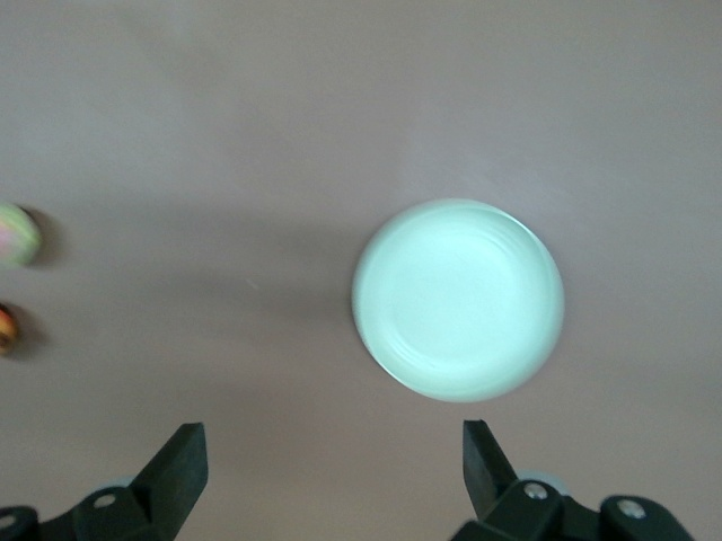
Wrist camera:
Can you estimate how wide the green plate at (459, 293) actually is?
245 mm
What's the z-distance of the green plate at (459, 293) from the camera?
503 mm
